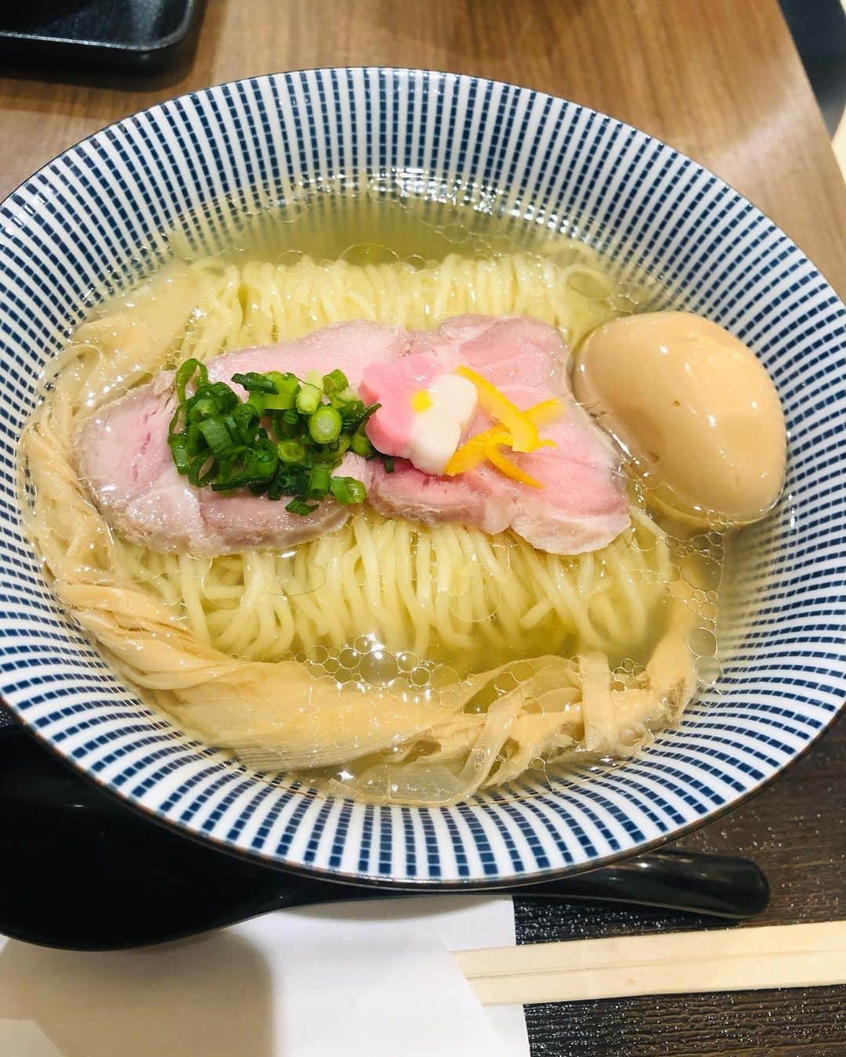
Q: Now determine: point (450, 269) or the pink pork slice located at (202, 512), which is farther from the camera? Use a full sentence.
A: For point (450, 269) versus the pink pork slice located at (202, 512), the deeper object is point (450, 269).
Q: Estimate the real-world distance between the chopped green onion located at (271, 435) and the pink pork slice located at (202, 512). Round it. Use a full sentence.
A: The actual distance between the chopped green onion located at (271, 435) and the pink pork slice located at (202, 512) is close to 2 centimeters.
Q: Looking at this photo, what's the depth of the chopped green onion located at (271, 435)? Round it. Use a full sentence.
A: The distance between the lens and the chopped green onion located at (271, 435) is 21 centimeters.
